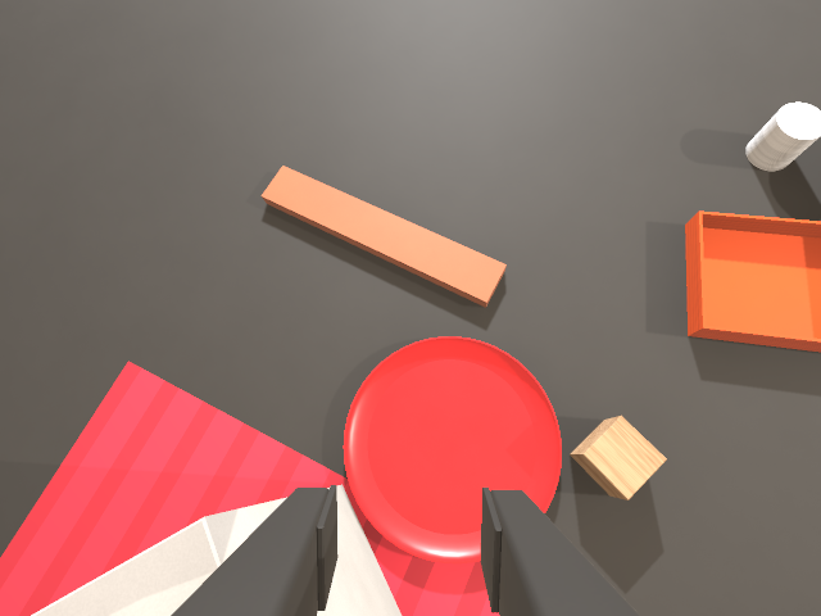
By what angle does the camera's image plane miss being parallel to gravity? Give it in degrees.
71
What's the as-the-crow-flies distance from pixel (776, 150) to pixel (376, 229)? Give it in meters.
0.30
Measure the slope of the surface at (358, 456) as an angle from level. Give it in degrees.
24
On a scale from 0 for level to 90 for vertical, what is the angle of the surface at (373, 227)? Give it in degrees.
0
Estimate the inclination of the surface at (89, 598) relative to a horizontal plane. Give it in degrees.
0
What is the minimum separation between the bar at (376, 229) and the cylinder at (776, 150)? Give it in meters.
0.21
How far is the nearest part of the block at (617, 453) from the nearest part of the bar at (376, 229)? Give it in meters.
0.11
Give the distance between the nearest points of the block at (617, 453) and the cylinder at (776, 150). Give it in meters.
0.23
